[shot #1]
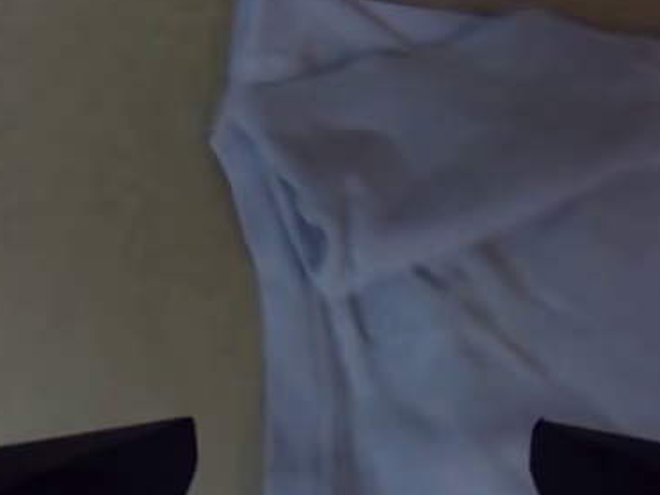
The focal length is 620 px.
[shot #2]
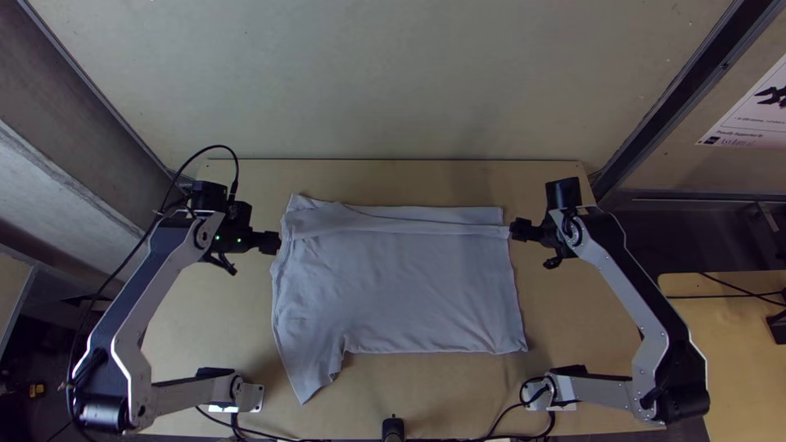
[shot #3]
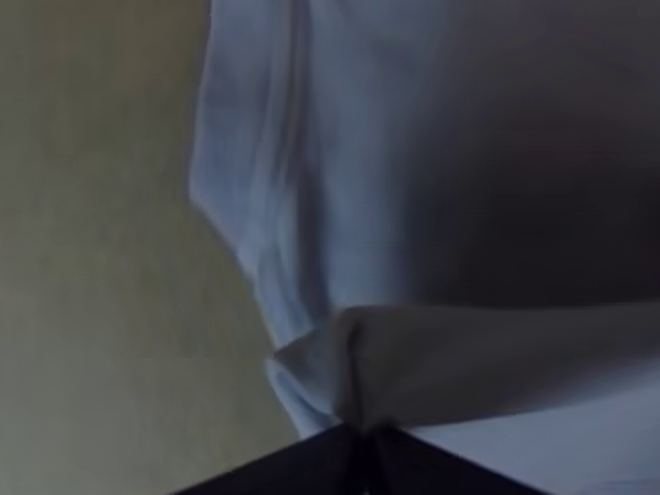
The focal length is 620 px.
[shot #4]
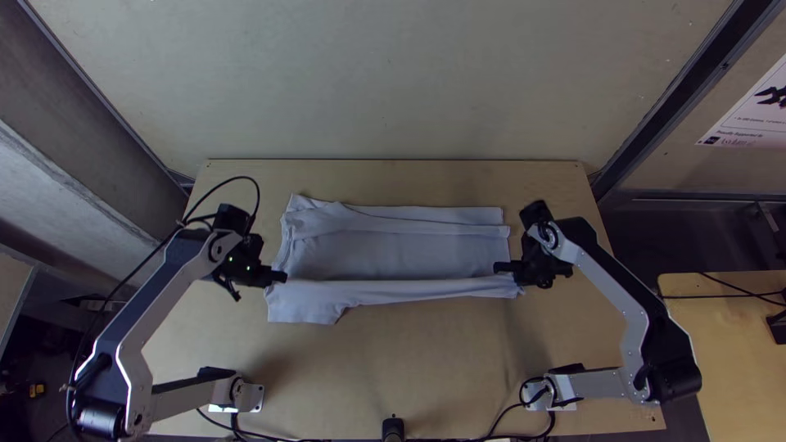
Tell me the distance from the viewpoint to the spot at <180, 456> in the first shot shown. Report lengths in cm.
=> 9.9 cm
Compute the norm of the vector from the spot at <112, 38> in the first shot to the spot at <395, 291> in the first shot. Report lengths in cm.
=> 18.8 cm
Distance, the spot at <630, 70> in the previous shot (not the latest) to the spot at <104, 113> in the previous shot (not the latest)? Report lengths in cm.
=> 17.5 cm
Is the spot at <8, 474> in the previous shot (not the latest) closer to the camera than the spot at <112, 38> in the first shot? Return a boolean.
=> True
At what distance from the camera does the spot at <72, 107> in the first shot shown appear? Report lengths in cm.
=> 27.0 cm
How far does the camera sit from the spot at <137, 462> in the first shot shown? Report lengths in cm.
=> 8.3 cm
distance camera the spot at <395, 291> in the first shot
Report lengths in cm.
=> 24.9 cm
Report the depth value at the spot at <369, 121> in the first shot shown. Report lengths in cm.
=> 27.1 cm
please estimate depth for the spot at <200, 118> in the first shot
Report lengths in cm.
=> 27.3 cm
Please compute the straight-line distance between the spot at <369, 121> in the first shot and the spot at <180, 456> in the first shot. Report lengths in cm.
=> 20.0 cm
